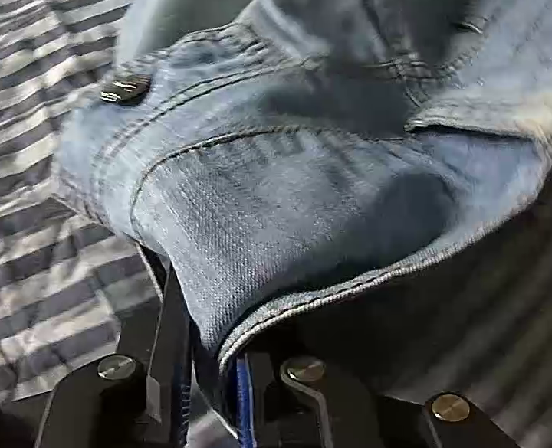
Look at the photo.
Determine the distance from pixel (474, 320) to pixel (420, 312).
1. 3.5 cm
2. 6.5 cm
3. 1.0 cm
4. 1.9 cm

1.

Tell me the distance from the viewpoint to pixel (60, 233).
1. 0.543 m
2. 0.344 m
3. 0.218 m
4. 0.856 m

3.

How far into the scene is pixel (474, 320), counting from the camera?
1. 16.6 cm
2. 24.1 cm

2.

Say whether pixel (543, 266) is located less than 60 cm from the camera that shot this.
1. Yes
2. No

1.

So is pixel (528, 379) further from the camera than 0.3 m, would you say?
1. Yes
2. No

2.

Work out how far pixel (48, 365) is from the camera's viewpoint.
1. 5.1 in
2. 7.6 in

2.

